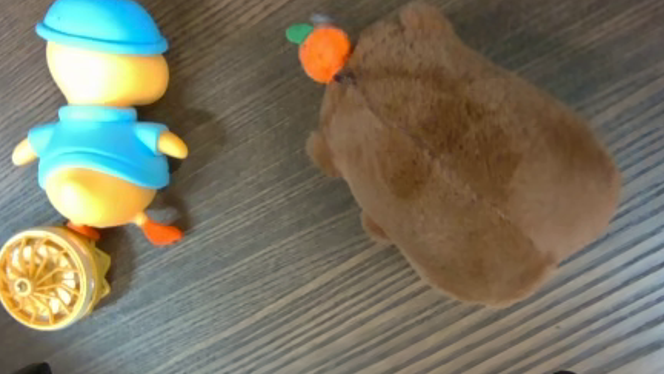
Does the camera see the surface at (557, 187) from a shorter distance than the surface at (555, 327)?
Yes

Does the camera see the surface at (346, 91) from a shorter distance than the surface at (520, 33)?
Yes

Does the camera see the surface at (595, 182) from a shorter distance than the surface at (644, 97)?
Yes

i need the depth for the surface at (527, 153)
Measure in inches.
6.0 inches, roughly.

